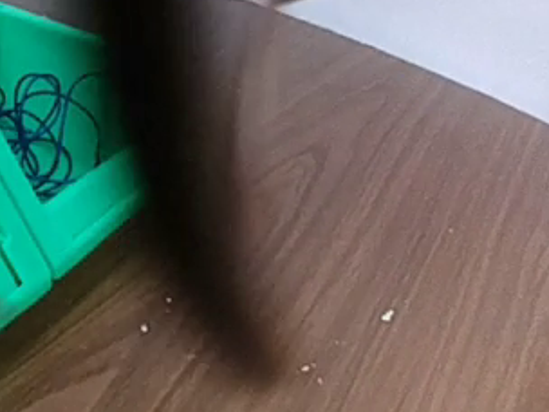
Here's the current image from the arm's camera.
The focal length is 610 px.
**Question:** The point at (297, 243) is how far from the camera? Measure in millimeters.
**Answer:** 340 millimeters

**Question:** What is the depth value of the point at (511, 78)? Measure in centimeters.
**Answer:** 63.1 centimeters

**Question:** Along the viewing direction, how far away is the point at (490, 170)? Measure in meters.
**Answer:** 0.460 meters

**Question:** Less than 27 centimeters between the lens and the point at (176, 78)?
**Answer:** nope

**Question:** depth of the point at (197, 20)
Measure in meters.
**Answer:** 0.578 meters

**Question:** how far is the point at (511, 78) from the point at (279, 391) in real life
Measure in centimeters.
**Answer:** 50.6 centimeters

